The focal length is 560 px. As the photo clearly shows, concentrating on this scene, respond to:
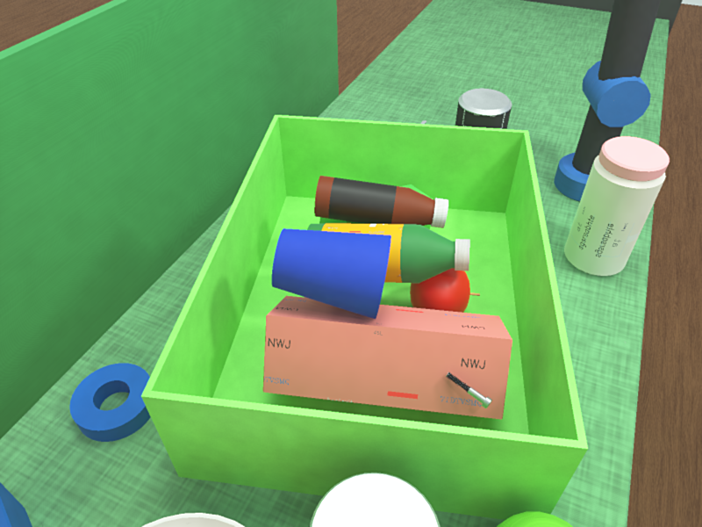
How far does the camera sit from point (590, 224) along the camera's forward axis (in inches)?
23.67

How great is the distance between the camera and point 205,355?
1.617 feet

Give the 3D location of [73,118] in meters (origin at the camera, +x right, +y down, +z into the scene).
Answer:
(-0.416, -0.218, 0.834)

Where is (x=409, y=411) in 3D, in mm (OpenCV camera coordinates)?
(53, 135, 510)

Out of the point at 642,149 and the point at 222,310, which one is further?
the point at 642,149

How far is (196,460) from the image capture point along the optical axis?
17.46 inches

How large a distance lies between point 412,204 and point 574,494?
11.65 inches

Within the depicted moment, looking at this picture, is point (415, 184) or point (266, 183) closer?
point (266, 183)

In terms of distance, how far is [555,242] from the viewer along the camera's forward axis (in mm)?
683

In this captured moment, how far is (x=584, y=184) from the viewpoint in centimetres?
72.0

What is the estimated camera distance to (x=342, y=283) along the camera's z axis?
17.53 inches

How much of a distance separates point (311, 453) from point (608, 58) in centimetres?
54.0

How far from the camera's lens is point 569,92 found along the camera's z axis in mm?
971

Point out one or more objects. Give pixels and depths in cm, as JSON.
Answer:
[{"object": "jar", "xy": [615, 205], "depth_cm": 56.9}, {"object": "bolt", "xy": [470, 391], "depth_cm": 44.6}, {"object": "bottle", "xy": [376, 204], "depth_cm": 56.1}]

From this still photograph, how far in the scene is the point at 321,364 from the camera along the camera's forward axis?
0.469 meters

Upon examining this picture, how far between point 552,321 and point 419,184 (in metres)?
0.309

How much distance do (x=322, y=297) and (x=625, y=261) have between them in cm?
37.4

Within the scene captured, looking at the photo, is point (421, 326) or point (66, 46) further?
point (66, 46)
